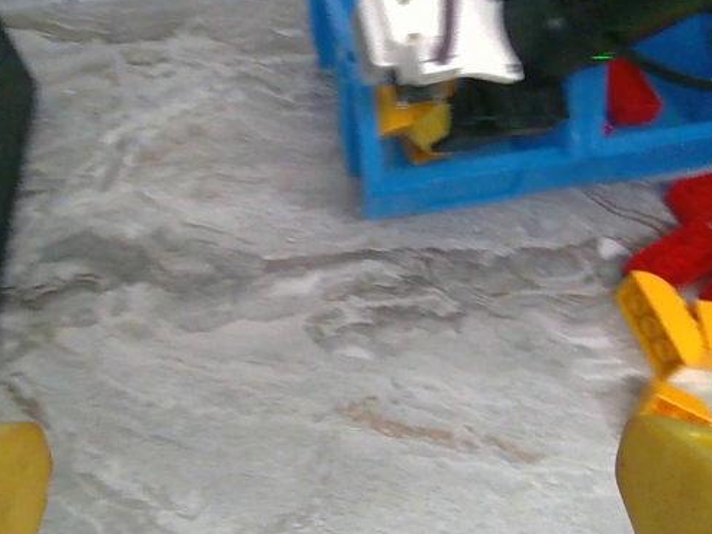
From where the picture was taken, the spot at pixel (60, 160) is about 458 mm away.
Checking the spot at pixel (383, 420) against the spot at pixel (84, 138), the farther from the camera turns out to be the spot at pixel (84, 138).
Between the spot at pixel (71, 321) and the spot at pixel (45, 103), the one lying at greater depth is the spot at pixel (45, 103).
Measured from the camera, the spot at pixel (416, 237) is 423 mm away.
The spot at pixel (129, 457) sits 334 mm from the camera.
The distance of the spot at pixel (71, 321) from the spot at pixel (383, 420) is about 220 mm.
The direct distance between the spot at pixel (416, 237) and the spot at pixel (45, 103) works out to 360 mm.
